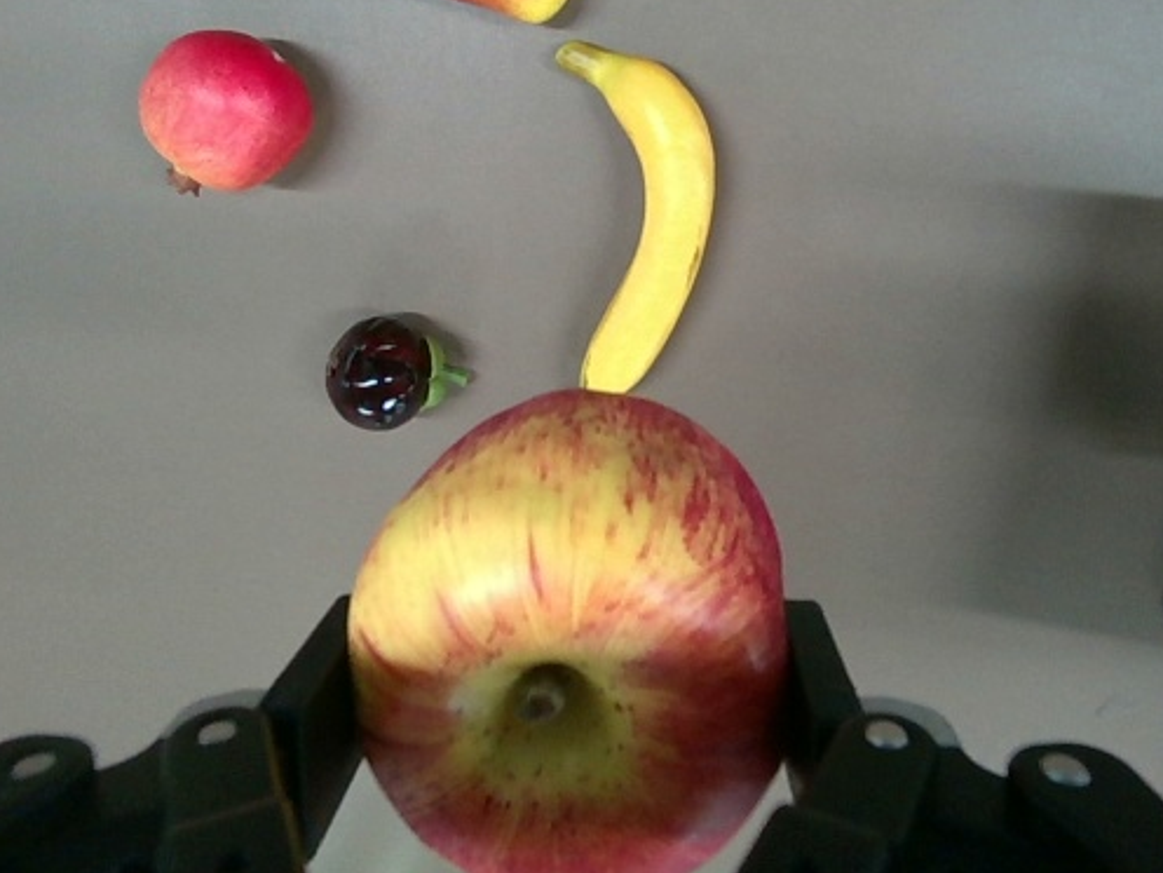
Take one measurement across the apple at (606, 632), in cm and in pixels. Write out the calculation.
Physical size ~ 6.4 cm
Edges: (350, 632), (784, 632)
Size in pixels = 784 - 350 = 434 px
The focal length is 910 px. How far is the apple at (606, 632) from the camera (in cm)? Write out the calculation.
Distance from the camera = focal length * physical size / size in pixels = 910 * 6.4 / 434 = 13.4 cm
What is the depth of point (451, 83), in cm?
48.7
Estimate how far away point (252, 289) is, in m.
0.526
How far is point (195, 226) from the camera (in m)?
0.518
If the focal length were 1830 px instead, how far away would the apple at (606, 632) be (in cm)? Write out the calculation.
Distance from the camera = focal length * physical size / size in pixels = 1830 * 6.4 / 434 = 27.0 cm
